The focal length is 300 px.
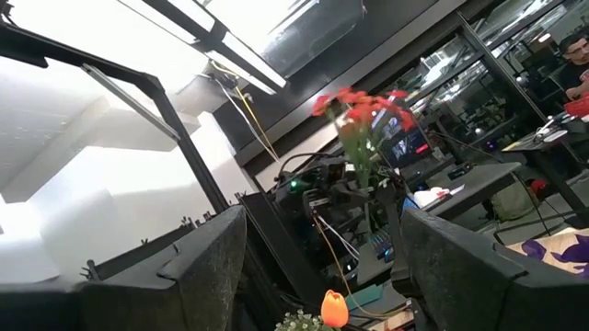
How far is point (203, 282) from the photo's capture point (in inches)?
2.71

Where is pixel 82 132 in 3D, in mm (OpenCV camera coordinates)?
(-2037, -306, 2765)

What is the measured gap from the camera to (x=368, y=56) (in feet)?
11.611

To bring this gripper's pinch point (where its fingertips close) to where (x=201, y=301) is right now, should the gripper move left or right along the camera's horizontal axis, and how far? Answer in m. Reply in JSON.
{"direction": "left", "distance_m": 0.033}

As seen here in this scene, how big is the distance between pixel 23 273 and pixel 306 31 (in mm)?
3510

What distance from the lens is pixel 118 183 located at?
9.557 feet

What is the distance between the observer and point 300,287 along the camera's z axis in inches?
117.85

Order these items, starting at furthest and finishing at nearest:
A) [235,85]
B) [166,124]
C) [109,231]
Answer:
[235,85] > [109,231] > [166,124]

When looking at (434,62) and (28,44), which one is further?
(434,62)

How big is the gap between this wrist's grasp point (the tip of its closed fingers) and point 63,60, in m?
0.846

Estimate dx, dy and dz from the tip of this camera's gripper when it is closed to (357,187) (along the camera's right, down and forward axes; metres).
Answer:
(0.109, 0.027, 0.520)

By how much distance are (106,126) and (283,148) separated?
184.7 cm

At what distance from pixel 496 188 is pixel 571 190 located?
1799 mm

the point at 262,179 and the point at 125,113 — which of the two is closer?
the point at 125,113

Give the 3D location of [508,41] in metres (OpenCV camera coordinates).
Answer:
(2.480, -1.478, 3.531)

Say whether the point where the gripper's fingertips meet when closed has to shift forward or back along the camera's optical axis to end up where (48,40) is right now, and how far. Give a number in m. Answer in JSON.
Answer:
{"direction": "forward", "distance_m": 0.534}

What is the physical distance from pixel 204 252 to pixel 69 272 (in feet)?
11.795

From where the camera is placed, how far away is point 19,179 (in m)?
2.919

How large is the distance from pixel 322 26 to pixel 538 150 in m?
2.253

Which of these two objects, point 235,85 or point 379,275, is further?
point 235,85

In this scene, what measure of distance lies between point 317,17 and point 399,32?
1.132m

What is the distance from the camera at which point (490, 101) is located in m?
3.487

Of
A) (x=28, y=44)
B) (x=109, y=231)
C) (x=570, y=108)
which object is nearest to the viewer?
(x=28, y=44)

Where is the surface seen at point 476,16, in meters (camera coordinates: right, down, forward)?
(2.106, -1.794, 3.549)

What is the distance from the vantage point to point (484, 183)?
46.49 inches

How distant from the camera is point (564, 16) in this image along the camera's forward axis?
3.417m

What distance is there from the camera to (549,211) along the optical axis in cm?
272.4
